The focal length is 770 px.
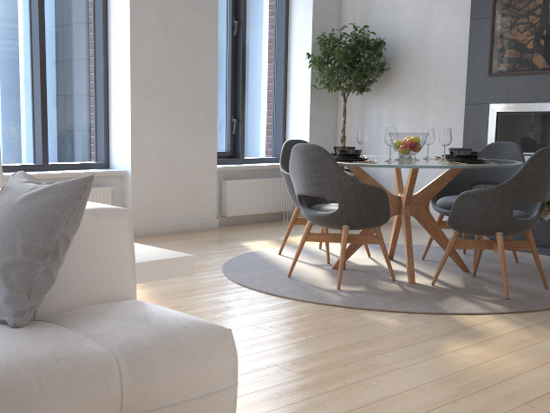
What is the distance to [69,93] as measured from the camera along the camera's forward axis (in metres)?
6.74

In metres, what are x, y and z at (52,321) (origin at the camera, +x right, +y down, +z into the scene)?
(-0.66, 0.34, 2.23)

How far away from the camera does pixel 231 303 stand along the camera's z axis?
4.34m

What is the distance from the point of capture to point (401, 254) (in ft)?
20.1

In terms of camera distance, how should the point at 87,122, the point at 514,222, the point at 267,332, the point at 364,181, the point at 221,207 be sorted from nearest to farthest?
the point at 267,332 < the point at 514,222 < the point at 364,181 < the point at 87,122 < the point at 221,207

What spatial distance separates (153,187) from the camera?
22.6 ft

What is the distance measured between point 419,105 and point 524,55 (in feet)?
4.40

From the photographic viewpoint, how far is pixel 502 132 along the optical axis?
6.92 meters

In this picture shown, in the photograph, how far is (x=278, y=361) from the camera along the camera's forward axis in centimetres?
328

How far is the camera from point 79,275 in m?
2.43

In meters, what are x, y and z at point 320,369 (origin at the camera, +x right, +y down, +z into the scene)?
(0.19, 0.68, 3.19)

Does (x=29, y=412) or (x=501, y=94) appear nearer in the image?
(x=29, y=412)

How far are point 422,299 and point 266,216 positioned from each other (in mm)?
3779

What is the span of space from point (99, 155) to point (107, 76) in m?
0.71

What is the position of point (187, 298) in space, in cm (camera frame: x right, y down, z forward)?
(-51, 54, 442)

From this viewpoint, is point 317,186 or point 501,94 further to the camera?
point 501,94

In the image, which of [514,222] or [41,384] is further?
[514,222]

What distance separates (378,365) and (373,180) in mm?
2281

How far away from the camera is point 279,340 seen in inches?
142

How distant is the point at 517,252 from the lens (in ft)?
21.1

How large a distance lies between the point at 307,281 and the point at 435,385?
1.99m

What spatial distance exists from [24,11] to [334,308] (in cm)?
388

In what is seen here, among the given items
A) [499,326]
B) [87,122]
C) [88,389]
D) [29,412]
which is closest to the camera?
[29,412]
